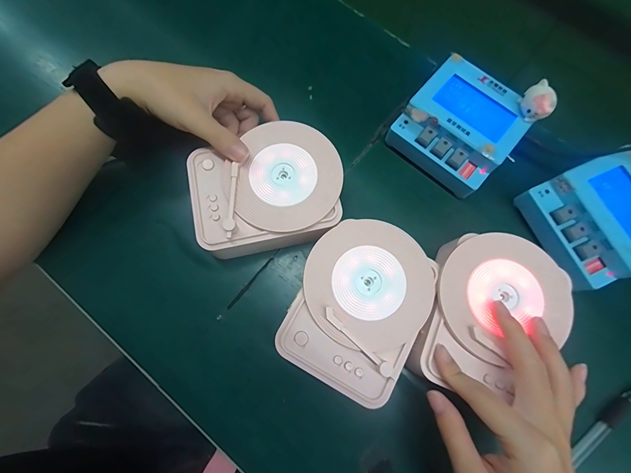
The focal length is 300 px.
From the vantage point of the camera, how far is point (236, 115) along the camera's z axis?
0.310m

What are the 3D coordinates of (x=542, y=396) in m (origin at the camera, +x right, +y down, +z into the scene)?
(0.144, 0.101, 0.196)

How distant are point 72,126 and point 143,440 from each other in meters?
0.339

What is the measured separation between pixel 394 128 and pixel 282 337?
220 millimetres

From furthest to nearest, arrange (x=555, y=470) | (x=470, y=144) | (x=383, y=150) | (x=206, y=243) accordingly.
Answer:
1. (x=383, y=150)
2. (x=470, y=144)
3. (x=206, y=243)
4. (x=555, y=470)

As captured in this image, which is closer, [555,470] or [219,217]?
[555,470]

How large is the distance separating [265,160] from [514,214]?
25.7 cm

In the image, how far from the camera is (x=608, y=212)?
0.881 ft

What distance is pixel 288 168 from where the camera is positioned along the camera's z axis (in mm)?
265

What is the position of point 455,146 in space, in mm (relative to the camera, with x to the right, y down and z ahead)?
(132, -85, 290)

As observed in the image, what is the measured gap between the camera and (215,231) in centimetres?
25.3

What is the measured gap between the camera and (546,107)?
0.263 metres

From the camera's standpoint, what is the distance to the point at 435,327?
0.789 feet

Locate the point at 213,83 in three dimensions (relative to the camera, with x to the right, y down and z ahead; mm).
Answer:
(-89, -133, 261)

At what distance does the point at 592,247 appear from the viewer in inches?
10.63

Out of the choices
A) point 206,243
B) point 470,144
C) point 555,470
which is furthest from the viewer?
point 470,144

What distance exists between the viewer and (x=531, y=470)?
0.174 metres

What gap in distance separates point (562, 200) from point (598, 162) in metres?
0.043

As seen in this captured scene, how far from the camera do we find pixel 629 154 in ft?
0.896

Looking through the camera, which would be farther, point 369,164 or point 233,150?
point 369,164

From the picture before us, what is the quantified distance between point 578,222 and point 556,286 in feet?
0.235

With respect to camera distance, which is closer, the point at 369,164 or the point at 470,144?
the point at 470,144

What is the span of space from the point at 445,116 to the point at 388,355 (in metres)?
0.218
